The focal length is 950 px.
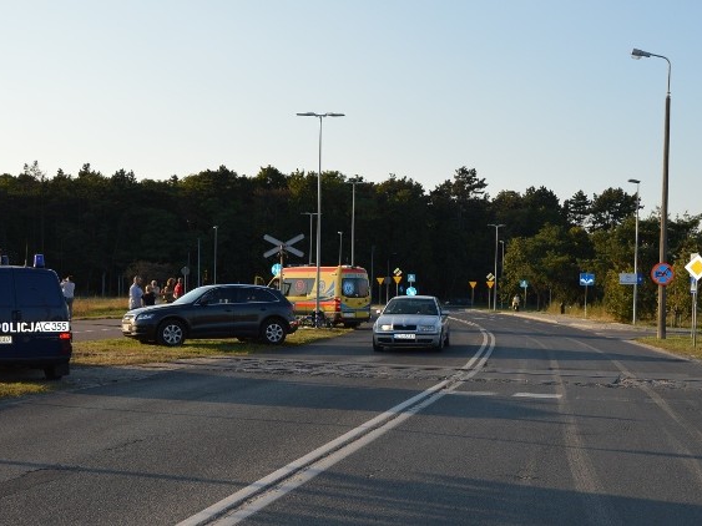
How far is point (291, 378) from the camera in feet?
57.6

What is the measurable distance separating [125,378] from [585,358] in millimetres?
12441

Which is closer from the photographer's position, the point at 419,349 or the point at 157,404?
the point at 157,404

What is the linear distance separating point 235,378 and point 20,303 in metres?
4.08

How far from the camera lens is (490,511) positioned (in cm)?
723

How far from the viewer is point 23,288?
15.5m

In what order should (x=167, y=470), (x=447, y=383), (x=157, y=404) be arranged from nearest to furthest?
1. (x=167, y=470)
2. (x=157, y=404)
3. (x=447, y=383)

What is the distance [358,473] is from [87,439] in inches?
133

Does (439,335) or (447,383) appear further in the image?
(439,335)

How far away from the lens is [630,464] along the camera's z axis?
30.9 ft

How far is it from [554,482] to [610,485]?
1.57ft

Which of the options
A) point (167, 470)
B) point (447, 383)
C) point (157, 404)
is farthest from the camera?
point (447, 383)

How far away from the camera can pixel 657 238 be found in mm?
58243

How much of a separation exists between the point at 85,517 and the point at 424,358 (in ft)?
55.4

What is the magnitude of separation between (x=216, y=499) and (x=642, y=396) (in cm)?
1009

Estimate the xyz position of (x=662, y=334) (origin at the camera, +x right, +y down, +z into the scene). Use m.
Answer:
(10.97, 2.52, 33.61)

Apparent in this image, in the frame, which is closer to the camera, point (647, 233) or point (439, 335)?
point (439, 335)

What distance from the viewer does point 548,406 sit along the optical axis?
1406cm

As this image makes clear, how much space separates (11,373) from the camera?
675 inches

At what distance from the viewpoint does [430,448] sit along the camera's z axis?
1009 centimetres

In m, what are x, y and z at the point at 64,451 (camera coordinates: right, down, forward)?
(-2.88, 1.90, 9.56)

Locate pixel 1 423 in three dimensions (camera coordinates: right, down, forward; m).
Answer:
(-4.21, 1.93, 11.47)

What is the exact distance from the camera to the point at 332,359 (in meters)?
22.2
